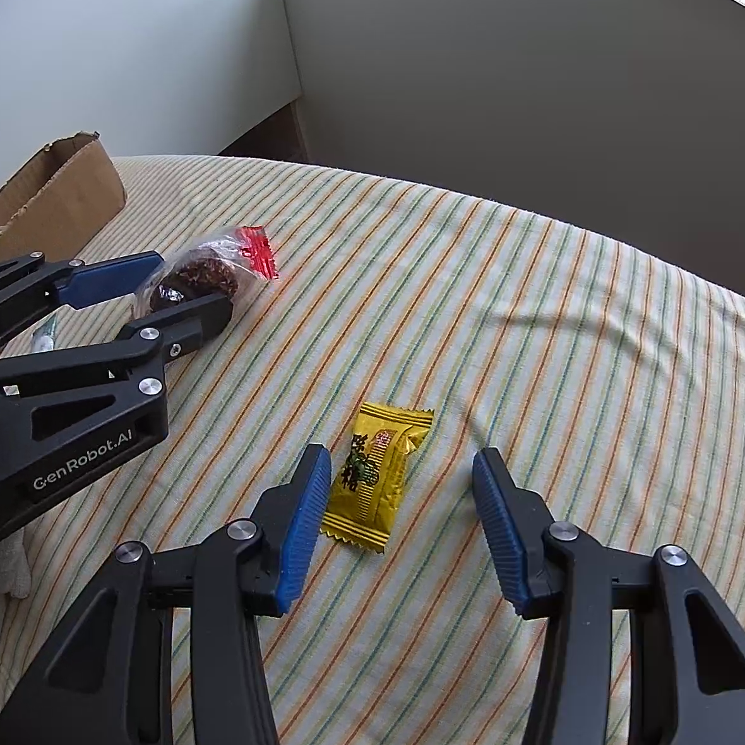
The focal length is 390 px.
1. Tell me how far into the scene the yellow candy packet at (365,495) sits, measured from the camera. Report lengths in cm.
11.5 centimeters
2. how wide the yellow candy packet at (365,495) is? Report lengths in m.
0.019 meters
